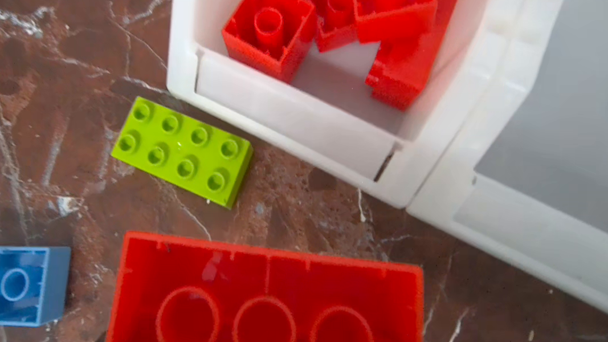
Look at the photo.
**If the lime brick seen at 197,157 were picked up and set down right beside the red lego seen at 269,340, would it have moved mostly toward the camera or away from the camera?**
Toward the camera

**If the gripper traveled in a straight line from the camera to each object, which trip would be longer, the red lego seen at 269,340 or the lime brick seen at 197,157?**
The lime brick

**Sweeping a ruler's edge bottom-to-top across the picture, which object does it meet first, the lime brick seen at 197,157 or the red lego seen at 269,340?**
The red lego

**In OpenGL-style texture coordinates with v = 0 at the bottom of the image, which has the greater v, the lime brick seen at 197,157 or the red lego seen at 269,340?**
The lime brick

